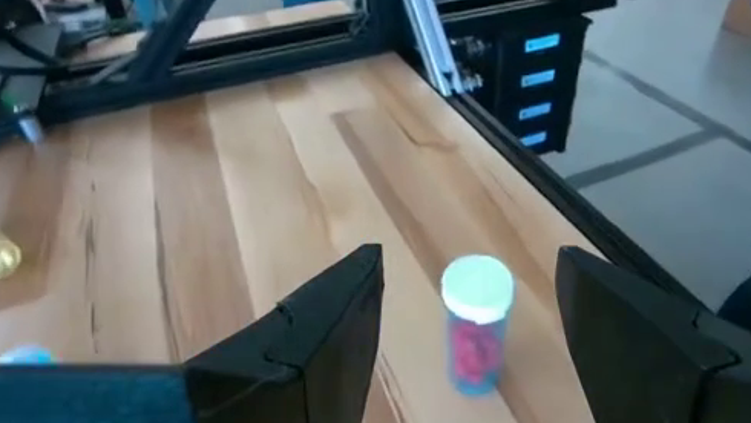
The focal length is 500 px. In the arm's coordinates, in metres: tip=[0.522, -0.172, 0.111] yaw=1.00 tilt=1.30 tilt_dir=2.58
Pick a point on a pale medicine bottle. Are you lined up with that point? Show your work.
Pale medicine bottle: at (475, 341)
Going straight down, the gripper lands: below the image
Offset right in the image: about 0.002 m
Offset up in the image: about 0.044 m
Image right, in the arm's axes = (cos(yaw), sin(yaw)) = (cos(1.00), sin(1.00)) = (0.540, 0.841)
Image up, in the arm's axes = (-sin(yaw), cos(yaw)) = (-0.841, 0.540)
Move = offset right * image right + offset up * image up = 0.002 * (0.540, 0.841) + 0.044 * (-0.841, 0.540) = (-0.036, 0.025) m
Goal = tip + move = (0.522, -0.172) + (-0.036, 0.025) = (0.486, -0.147) m
Distance to move = sqrt((-0.036)^2 + 0.025^2) = 0.044 m
Lined up (within 0.02 m)? 0.044 >= 0.02, so no
